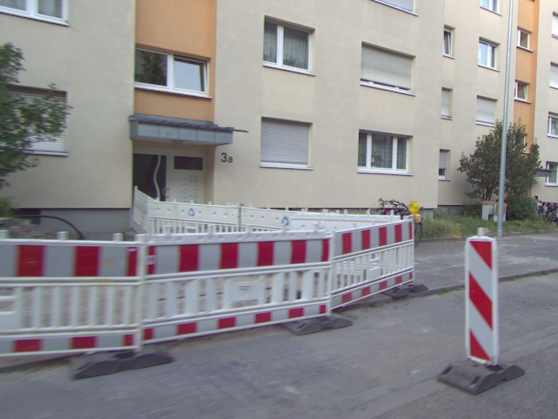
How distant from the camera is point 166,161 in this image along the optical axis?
12.3 m

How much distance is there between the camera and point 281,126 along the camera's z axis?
13188 mm

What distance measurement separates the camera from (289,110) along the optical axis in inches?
515

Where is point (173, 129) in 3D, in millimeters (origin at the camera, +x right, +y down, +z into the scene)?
(-2385, -1769, 10557)

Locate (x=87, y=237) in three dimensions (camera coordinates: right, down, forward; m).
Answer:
(-4.42, 0.63, 10.98)

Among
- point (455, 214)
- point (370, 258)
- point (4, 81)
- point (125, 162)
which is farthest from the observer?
point (455, 214)

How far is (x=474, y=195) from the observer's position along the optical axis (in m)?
19.4

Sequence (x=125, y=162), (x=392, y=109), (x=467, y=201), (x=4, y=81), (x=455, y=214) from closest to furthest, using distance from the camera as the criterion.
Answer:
(x=4, y=81)
(x=125, y=162)
(x=392, y=109)
(x=455, y=214)
(x=467, y=201)

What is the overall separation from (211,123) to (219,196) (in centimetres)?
190

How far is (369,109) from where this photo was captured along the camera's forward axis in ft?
47.4

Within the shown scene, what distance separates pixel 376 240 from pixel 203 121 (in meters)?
7.73

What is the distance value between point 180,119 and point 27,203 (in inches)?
154

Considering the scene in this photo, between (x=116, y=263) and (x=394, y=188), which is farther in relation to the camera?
(x=394, y=188)

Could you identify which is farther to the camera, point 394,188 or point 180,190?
point 394,188

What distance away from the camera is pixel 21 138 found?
9446 mm

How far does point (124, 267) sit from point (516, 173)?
1814 cm

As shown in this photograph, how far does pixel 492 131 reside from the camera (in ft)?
60.3

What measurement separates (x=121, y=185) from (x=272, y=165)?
4041 millimetres

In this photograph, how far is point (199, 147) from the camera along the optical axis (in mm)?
12434

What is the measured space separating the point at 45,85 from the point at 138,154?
2.54 metres

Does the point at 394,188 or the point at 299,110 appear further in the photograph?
the point at 394,188

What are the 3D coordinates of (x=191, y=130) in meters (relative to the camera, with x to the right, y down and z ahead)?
(-2.03, -1.78, 10.74)

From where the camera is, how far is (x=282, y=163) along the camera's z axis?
1335cm
